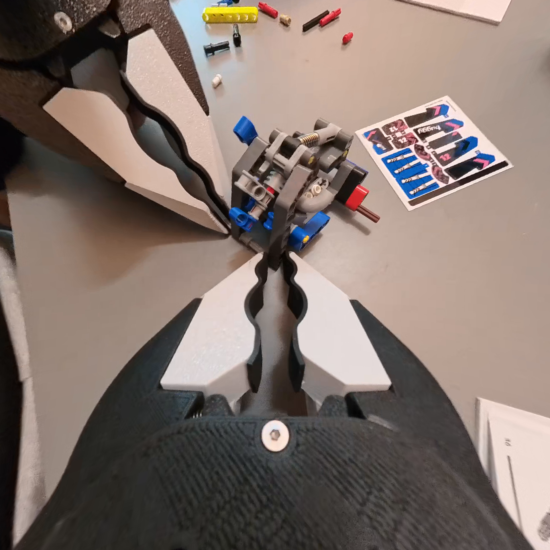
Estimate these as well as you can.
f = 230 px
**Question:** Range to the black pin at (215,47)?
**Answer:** 8.4 inches.

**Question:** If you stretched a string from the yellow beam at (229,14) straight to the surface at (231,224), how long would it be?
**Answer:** 9.2 inches.

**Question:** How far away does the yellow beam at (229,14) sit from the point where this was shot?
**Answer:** 8.9 inches.

